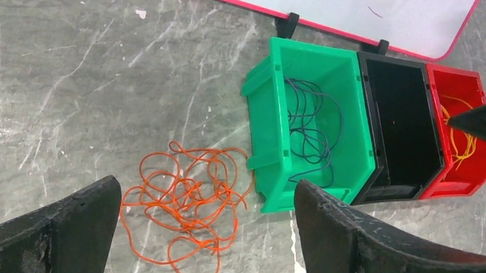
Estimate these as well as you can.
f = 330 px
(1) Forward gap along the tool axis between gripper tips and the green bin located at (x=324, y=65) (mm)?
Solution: 244 mm
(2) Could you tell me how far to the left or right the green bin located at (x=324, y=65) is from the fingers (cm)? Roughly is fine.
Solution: 13 cm right
